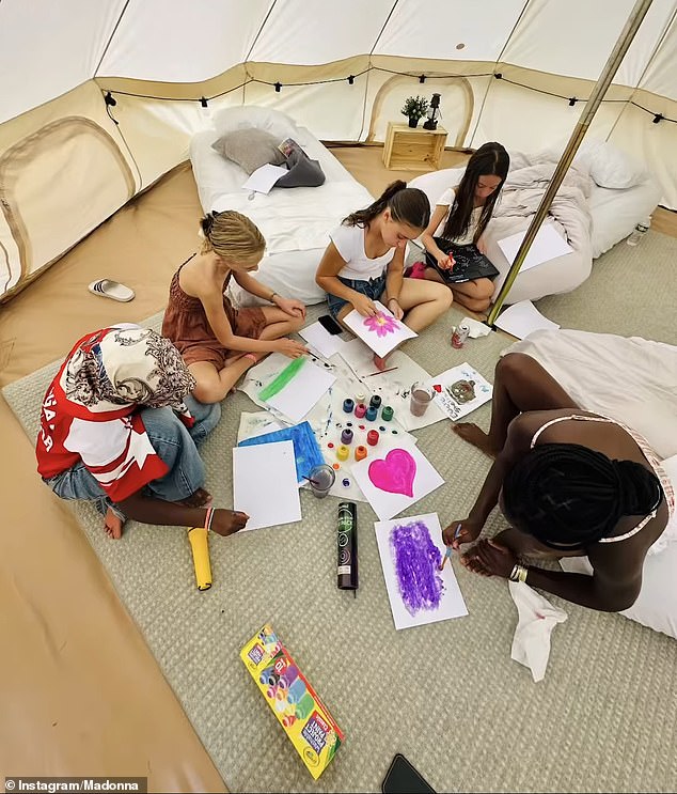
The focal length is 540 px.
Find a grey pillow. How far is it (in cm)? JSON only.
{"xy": [250, 149], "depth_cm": 249.8}
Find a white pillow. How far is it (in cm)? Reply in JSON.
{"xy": [603, 164], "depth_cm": 270.6}
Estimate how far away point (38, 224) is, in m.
2.07
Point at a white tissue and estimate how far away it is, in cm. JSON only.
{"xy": [533, 627], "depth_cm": 142.9}
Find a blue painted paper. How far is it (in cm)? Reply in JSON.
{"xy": [300, 447], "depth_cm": 174.3}
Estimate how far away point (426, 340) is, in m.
2.15
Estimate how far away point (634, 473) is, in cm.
106.4
